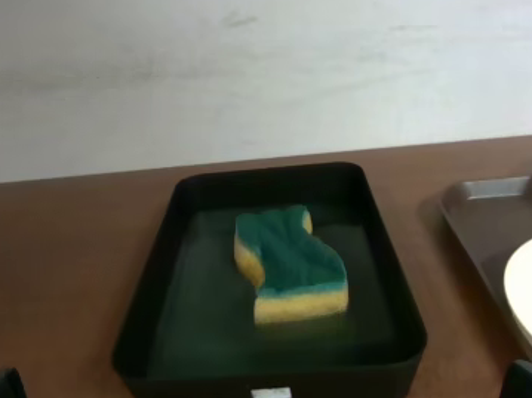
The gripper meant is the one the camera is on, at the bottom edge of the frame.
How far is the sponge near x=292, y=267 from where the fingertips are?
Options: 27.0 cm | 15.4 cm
27.0 cm
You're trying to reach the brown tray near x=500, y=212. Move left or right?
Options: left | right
right
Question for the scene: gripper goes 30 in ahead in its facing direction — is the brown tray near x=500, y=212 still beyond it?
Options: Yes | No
No
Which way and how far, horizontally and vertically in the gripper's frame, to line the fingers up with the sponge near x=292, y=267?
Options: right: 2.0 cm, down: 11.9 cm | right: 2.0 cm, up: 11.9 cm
right: 2.0 cm, down: 11.9 cm
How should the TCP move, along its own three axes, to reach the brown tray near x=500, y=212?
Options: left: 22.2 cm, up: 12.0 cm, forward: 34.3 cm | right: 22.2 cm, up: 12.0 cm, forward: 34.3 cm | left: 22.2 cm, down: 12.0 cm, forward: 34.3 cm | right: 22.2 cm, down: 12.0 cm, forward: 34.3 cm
right: 22.2 cm, down: 12.0 cm, forward: 34.3 cm
